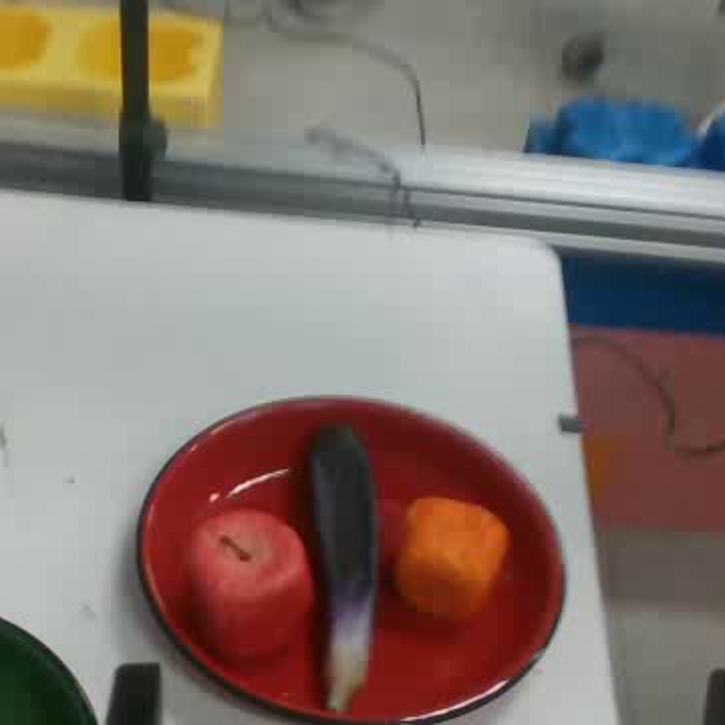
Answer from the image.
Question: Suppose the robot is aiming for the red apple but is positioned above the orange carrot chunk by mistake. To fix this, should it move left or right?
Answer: left

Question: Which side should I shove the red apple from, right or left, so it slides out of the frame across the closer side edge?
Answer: right

